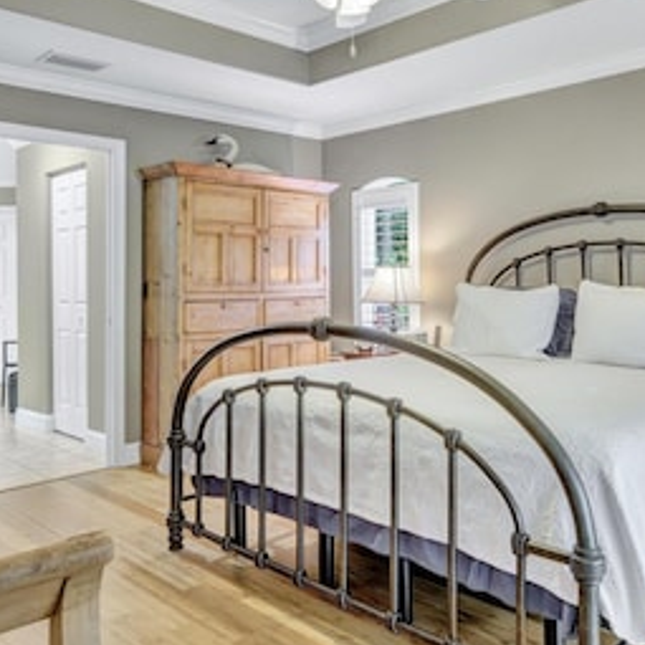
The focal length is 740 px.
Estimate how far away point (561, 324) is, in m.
3.980
